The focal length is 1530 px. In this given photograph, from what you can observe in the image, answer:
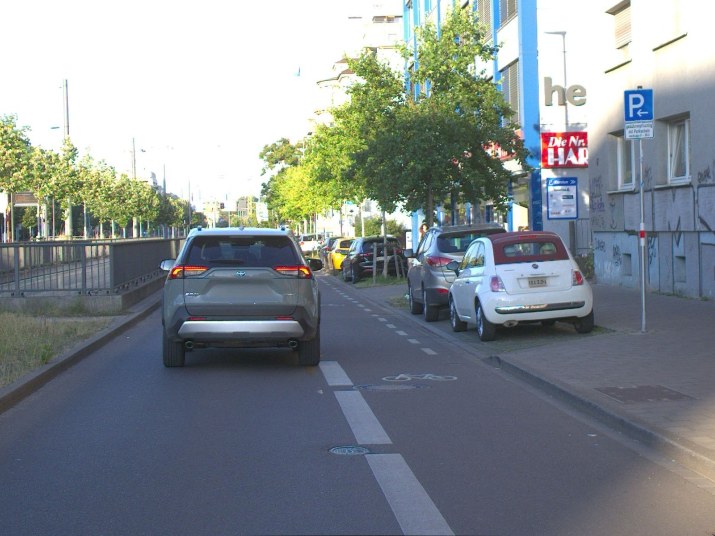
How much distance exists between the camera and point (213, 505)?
28.7 ft

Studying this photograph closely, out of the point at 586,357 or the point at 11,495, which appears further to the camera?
the point at 586,357

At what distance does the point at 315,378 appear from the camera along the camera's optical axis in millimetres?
16463

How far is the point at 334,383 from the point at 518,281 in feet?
20.0

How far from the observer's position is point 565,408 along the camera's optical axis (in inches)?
533

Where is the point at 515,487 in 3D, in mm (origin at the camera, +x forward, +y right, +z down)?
(9268, 953, 1322)

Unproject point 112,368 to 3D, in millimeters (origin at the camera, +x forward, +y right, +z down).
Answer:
(17758, -2843, 1158)

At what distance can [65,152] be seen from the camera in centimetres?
6896

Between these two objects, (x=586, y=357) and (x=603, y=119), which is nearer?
(x=586, y=357)

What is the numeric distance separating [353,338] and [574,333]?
339 cm

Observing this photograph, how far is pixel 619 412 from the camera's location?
12257mm

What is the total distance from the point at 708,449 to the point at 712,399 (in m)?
2.86

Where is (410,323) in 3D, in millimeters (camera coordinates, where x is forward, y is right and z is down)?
(26448, 925, 951)

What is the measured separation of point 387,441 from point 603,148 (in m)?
25.9

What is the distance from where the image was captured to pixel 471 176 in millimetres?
33495

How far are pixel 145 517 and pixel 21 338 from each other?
12.8 meters

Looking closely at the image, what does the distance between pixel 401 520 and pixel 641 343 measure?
11.1m

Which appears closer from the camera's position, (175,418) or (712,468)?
(712,468)

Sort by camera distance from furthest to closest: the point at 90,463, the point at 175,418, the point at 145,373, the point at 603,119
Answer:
1. the point at 603,119
2. the point at 145,373
3. the point at 175,418
4. the point at 90,463

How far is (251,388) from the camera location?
50.9 ft

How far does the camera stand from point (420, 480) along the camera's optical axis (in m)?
9.53

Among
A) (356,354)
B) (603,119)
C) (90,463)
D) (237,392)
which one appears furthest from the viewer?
(603,119)

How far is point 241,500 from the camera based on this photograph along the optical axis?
895cm
